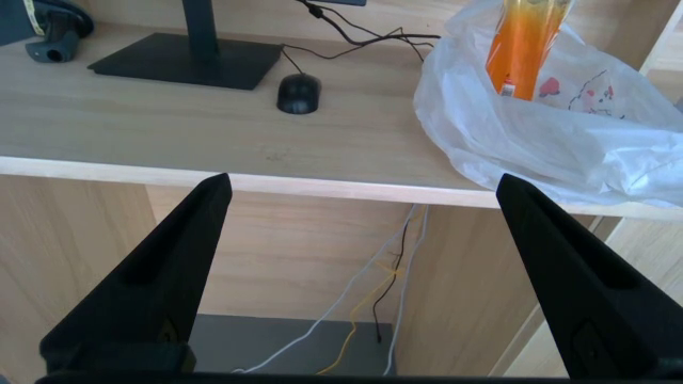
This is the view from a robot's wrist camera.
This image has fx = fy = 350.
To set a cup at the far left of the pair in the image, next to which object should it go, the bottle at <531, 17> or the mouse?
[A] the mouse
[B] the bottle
[A]

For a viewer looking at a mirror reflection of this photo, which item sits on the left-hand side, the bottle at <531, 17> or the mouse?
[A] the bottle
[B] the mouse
[A]

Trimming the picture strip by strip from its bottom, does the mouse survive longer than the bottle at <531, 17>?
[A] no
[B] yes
[A]

